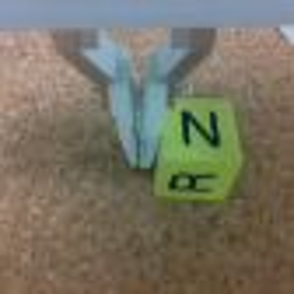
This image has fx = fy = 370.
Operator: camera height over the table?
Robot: The camera is at 15.8 cm.
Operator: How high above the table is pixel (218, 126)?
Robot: Its height is 2.9 cm.
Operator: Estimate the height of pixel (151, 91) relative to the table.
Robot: Its height is 5.2 cm.
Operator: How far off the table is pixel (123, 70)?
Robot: Its height is 5.5 cm.
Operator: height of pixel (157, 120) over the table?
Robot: It's 3.5 cm up.
